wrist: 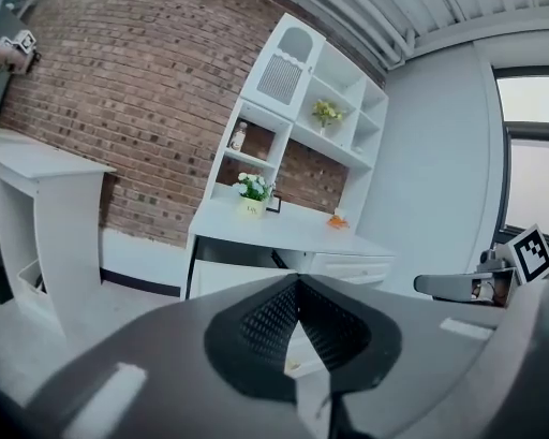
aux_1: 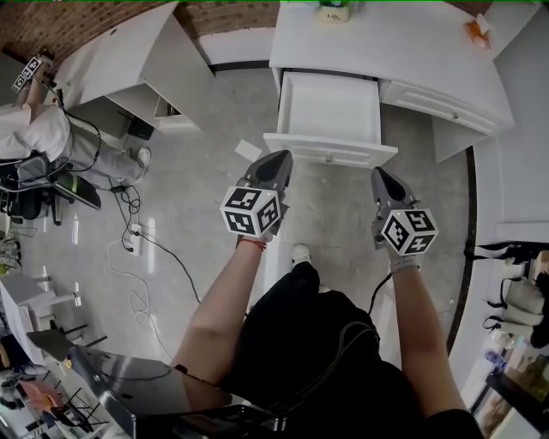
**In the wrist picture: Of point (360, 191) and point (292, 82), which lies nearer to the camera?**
Point (292, 82).

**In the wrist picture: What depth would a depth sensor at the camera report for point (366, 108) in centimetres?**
106 cm.

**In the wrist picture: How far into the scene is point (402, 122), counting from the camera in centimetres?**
103 cm.

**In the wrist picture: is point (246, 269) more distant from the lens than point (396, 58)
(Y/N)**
N.

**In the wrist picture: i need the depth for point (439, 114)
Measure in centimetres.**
74 cm.

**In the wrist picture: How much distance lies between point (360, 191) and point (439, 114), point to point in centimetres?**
99 cm.

